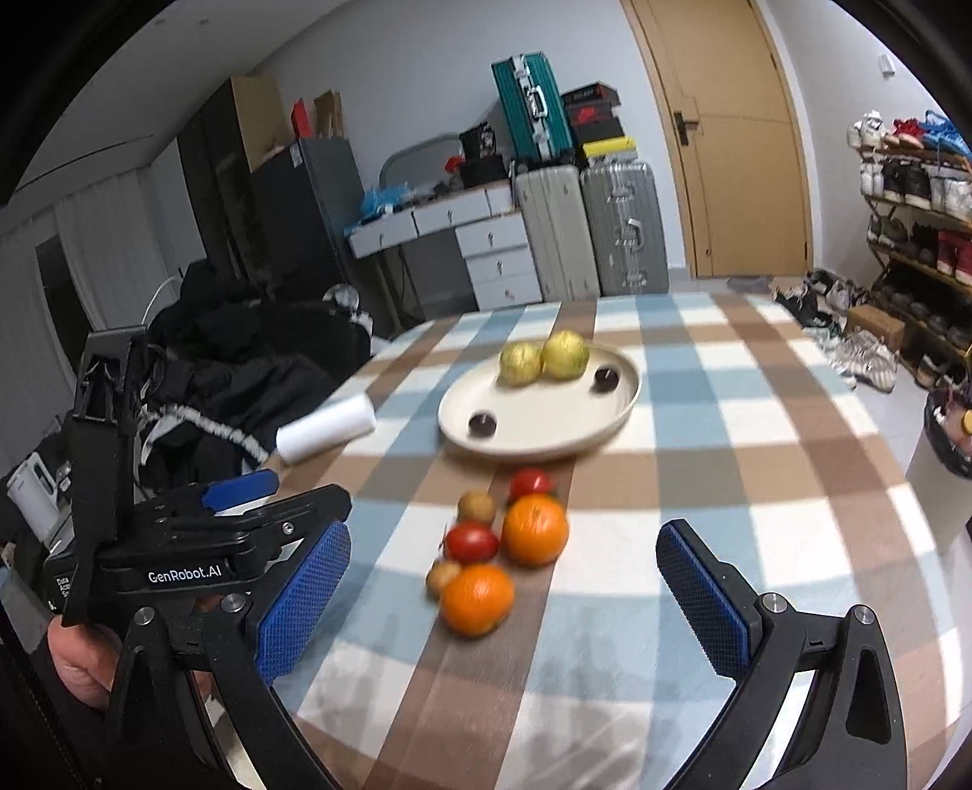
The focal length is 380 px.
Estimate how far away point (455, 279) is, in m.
2.25
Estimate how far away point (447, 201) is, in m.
1.59
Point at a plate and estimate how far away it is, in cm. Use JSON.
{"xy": [545, 420], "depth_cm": 34.4}
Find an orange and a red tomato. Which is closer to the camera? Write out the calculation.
Orange: pixel (477, 599), depth ≈ 17.2 cm
Red tomato: pixel (467, 544), depth ≈ 21.8 cm
Depths: 17.2 < 21.8
Closer to the camera: orange
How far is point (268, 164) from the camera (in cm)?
150.9
